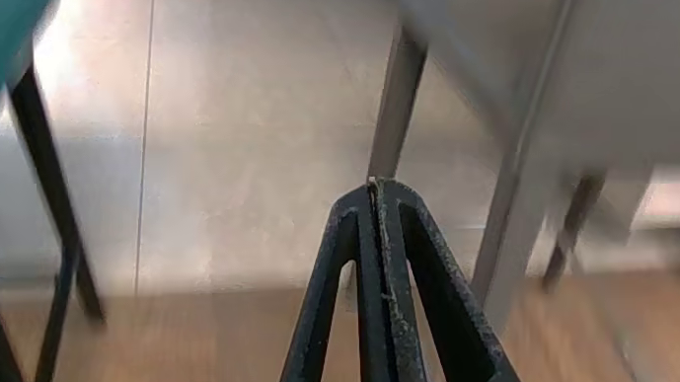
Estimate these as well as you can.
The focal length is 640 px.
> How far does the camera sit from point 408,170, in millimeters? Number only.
1571
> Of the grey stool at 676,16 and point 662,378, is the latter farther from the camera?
Yes.
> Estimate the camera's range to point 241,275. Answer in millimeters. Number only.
1179
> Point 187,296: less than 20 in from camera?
No.
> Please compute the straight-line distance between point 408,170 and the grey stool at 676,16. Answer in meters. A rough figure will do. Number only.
1.09
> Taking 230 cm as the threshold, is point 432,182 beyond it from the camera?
No.
